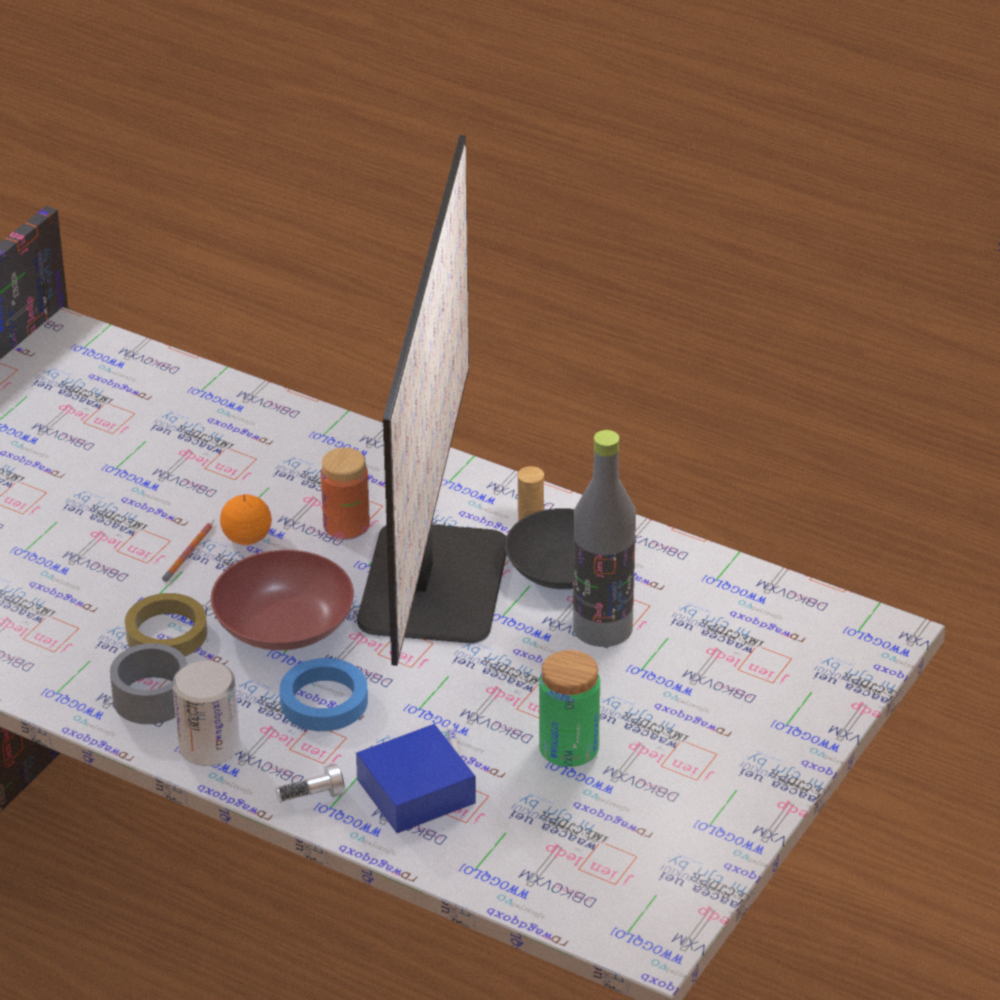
Input: In this picture, how far from the camera is the jar at (345, 493)?
a. 1.94 meters
b. 0.90 meters
c. 4.15 meters
Output: c
Input: How far is the bottle at (604, 552) from me, looking through this camera?
a. 8.38 meters
b. 3.95 meters
c. 17.80 meters
Output: b
Input: Can you measure the box at (416, 778) to pixel (543, 719)?
a. 0.17 meters
b. 0.11 meters
Output: a
